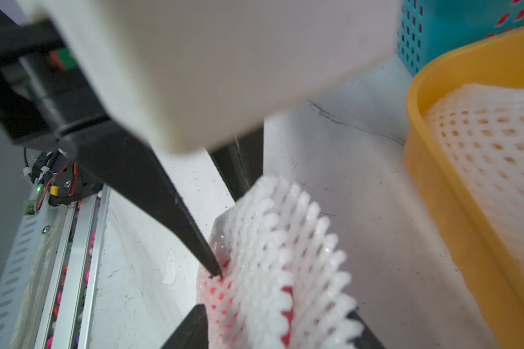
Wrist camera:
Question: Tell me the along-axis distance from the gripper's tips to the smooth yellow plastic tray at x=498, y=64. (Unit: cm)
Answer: 11.8

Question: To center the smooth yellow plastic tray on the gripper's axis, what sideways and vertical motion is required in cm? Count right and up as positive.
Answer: (16.2, 8.9)

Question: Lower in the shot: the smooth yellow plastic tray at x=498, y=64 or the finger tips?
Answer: the finger tips

